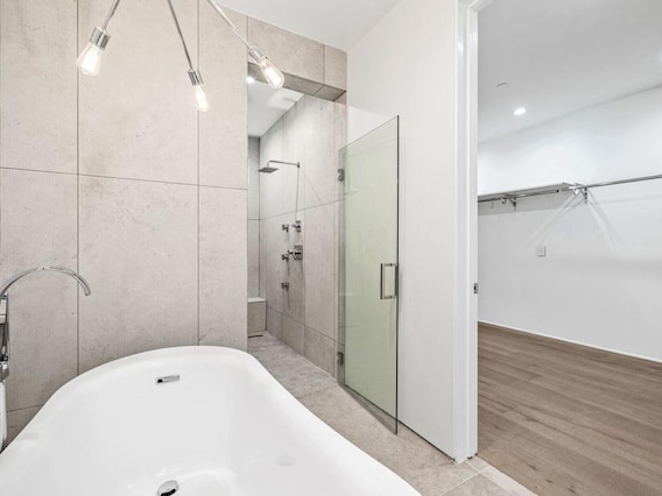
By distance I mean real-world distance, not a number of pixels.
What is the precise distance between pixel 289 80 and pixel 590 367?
3649 mm

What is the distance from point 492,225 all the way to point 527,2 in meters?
3.00

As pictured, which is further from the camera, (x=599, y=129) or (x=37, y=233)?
(x=599, y=129)

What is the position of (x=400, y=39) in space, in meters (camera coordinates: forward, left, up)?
(2.10, -0.45, 1.36)

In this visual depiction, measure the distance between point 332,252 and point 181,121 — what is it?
1.49m

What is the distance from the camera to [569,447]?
1.81 meters

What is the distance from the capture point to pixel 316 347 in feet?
10.1

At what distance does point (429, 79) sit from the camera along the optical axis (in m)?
1.87

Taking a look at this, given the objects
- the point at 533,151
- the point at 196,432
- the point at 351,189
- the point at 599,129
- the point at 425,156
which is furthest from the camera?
the point at 533,151

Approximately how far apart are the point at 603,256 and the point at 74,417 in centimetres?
448

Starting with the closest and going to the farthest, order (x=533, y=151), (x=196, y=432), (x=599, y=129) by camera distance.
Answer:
(x=196, y=432) < (x=599, y=129) < (x=533, y=151)

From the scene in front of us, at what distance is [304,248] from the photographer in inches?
129

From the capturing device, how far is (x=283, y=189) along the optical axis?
12.6 feet

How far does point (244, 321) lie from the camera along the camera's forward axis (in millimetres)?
2137

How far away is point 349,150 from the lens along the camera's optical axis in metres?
2.52

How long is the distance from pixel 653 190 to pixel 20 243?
4873 millimetres

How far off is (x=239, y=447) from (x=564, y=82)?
3.90 meters

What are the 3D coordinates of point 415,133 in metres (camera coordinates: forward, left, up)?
(1.97, -0.51, 0.70)

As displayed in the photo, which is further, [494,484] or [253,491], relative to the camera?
[494,484]

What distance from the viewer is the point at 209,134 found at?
79.4 inches

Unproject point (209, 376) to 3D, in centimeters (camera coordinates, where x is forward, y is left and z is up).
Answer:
(160, 60, -63)

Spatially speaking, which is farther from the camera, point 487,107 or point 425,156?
point 487,107

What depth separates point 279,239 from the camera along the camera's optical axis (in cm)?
397
